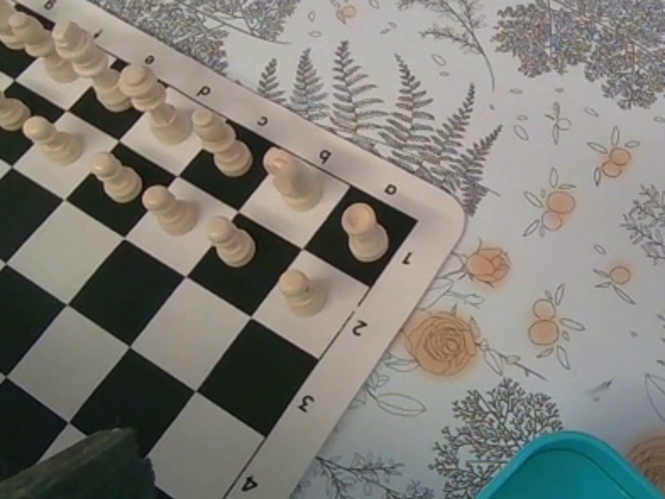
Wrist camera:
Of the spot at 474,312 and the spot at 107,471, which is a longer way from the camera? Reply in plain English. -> Between the spot at 474,312 and the spot at 107,471, the one lying at greater depth is the spot at 474,312.
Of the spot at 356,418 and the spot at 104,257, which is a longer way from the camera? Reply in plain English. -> Between the spot at 356,418 and the spot at 104,257, the one lying at greater depth is the spot at 104,257.
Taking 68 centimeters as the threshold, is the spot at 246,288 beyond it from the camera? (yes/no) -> no
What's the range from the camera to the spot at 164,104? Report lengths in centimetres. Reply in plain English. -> The spot at 164,104 has a depth from the camera of 35.4 centimeters.
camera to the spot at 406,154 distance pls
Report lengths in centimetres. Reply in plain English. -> Looking through the camera, the spot at 406,154 is about 34.5 centimeters away.
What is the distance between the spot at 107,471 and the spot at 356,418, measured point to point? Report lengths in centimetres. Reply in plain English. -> From the spot at 107,471 to the spot at 356,418 it is 21.6 centimeters.
